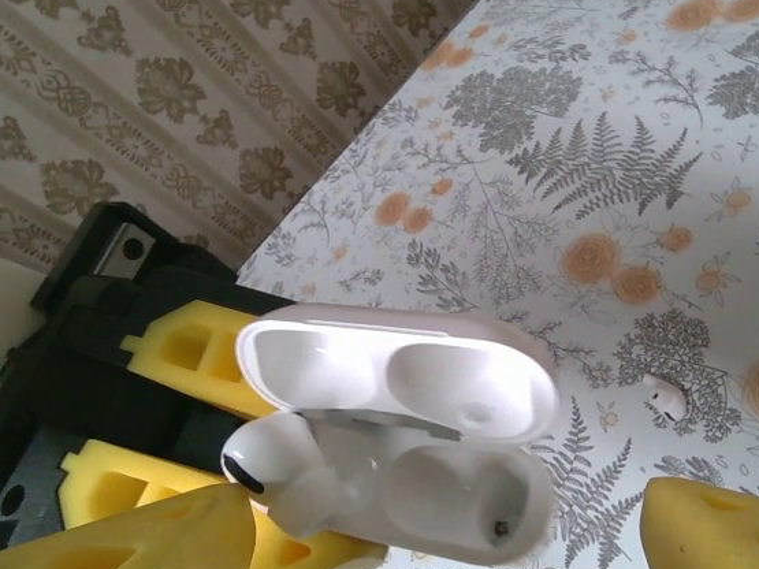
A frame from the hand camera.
**Question:** Give me the side offset to the small white glossy plastic earbud located at x=670, y=401, measured from the fingertips.
**Answer:** 0.126 m right

**Question:** How far is the small white glossy plastic earbud located at x=670, y=401 in front of your fingers, counting only the direction they point?
**Answer:** 0.170 m

